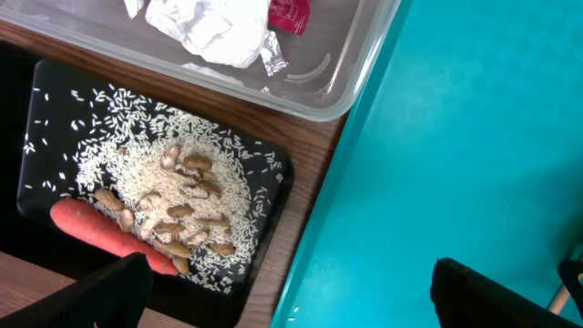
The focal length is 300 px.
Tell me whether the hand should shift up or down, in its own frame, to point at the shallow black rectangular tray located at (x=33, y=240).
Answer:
You'd move down.
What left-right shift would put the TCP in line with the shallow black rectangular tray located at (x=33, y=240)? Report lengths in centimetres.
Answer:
26.5 centimetres left, roughly.
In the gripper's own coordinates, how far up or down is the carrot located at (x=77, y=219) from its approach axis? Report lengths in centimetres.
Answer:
It's 9.6 centimetres down in the gripper's frame.
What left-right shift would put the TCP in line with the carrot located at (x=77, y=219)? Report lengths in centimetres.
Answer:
20.4 centimetres left, roughly.
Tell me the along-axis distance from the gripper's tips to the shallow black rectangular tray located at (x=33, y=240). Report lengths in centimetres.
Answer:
About 16.3 centimetres along the axis.
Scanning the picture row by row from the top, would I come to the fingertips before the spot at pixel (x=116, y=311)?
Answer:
Yes.
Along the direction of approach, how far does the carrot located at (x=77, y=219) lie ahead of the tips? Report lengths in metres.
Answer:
Roughly 0.156 metres ahead of the tips.
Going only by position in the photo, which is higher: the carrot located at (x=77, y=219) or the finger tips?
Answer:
In the photo, the carrot located at (x=77, y=219) appears higher than the finger tips.
